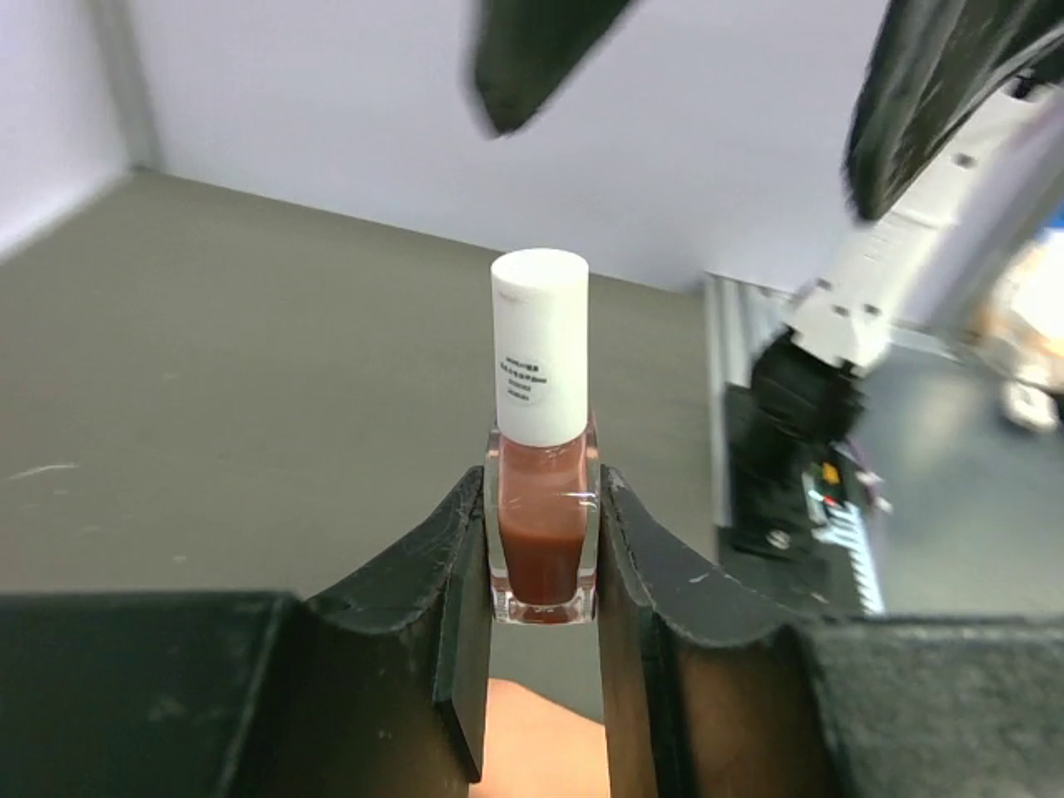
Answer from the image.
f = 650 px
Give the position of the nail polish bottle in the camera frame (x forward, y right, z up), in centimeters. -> (11.2, 0.0, -1.1)
